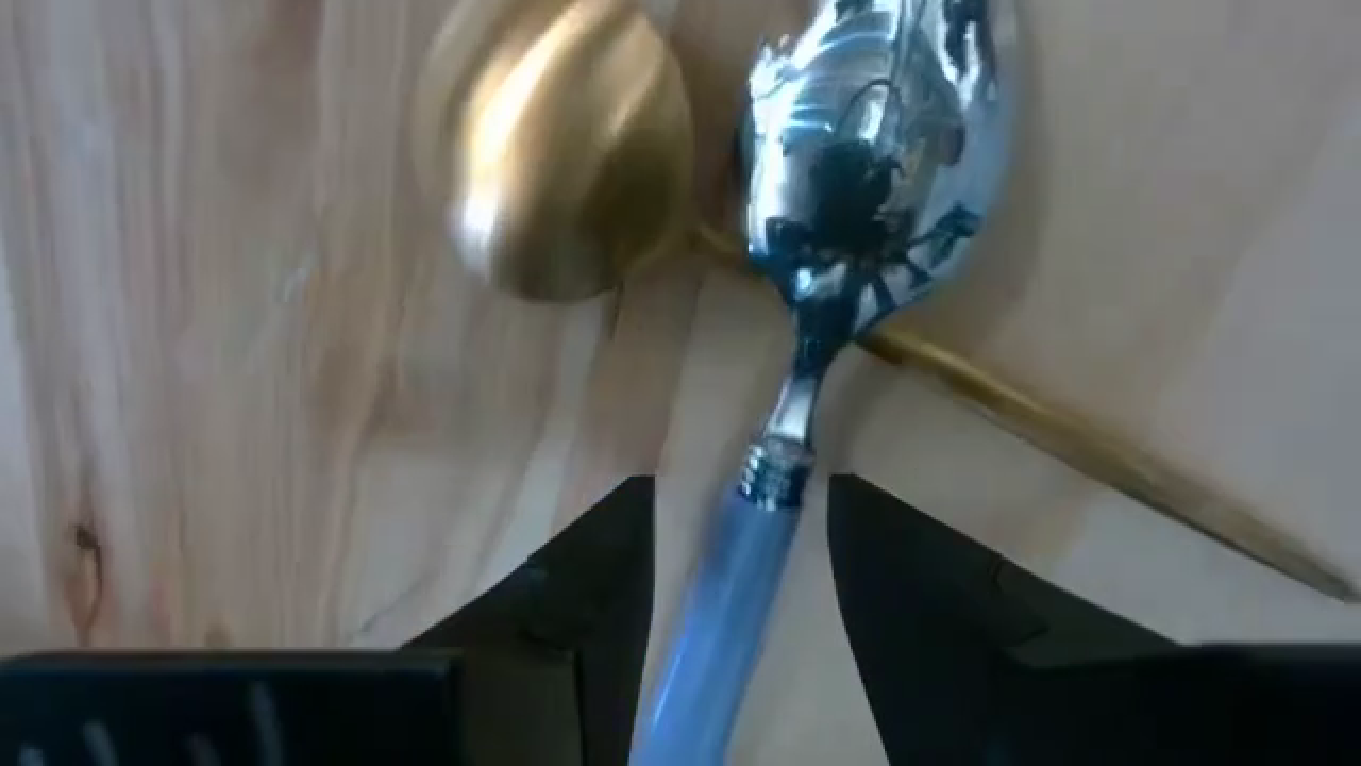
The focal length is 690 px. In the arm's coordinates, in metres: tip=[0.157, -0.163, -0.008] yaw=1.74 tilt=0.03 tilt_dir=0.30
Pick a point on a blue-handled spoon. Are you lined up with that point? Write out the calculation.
Blue-handled spoon: at (819, 320)
Spot straight below the gripper: (748, 509)
Offset right in the picture ≈ 0.009 m
Offset up in the picture ≈ 0.032 m
Picture right, in the arm's axes = (cos(yaw), sin(yaw)) = (cos(1.74), sin(1.74)) = (-0.168, 0.986)
Picture up, in the arm's axes = (-sin(yaw), cos(yaw)) = (-0.986, -0.168)
Move = offset right × picture right + offset up × picture up = 0.009 × (-0.168, 0.986) + 0.032 × (-0.986, -0.168) = (-0.033, 0.003) m
Target = tip + move = (0.157, -0.163) + (-0.033, 0.003) = (0.124, -0.160) m
Distance to move = √((-0.033)² + 0.003²) = 0.033 m
Lined up (within 0.02 m)? 0.033 ≥ 0.02, so no
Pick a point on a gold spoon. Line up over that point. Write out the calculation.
Gold spoon: at (558, 171)
Spot straight below the gripper: (748, 509)
Offset right in the picture ≈ -0.025 m
Offset up in the picture ≈ 0.052 m
Picture right, in the arm's axes = (cos(yaw), sin(yaw)) = (cos(1.74), sin(1.74)) = (-0.168, 0.986)
Picture up, in the arm's axes = (-sin(yaw), cos(yaw)) = (-0.986, -0.168)
Move = offset right × picture right + offset up × picture up = -0.025 × (-0.168, 0.986) + 0.052 × (-0.986, -0.168) = (-0.047, -0.033) m
Target = tip + move = (0.157, -0.163) + (-0.047, -0.033) = (0.110, -0.196) m
Distance to move = √((-0.047)² + (-0.033)²) = 0.057 m
Lined up before the move (within 0.02 m)? 0.057 ≥ 0.02, so no
